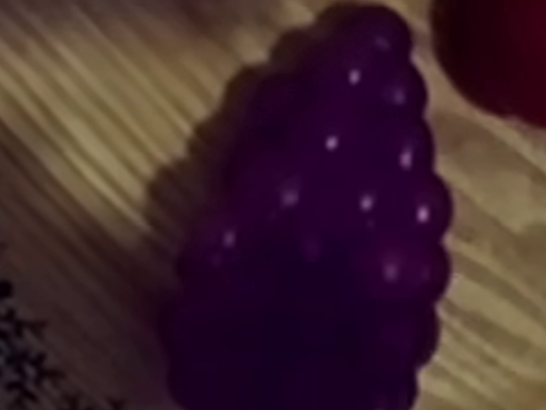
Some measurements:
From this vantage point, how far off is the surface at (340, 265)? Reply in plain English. Close to 7.8 inches.
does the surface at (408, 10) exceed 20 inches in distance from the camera no
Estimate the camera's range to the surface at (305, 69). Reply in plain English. Somewhere near 8.3 inches.
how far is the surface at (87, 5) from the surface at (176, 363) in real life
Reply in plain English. approx 3.9 inches
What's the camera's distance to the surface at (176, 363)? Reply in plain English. Looks like 8.2 inches.
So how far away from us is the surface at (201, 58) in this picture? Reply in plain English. The camera is 9.3 inches from the surface at (201, 58).
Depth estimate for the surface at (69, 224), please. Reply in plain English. Estimated at 9.2 inches.
